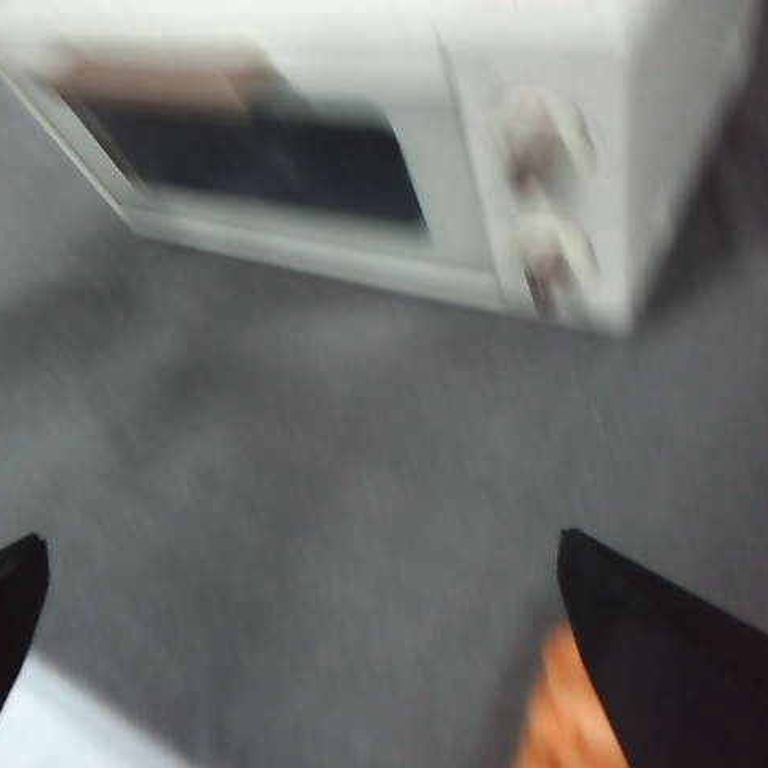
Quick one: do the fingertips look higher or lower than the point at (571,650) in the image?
Higher
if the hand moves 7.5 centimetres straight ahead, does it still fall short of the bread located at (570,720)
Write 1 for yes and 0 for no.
1
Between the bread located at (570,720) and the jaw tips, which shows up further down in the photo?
The bread located at (570,720)
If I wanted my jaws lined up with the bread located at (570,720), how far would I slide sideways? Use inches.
Right 4.3 inches
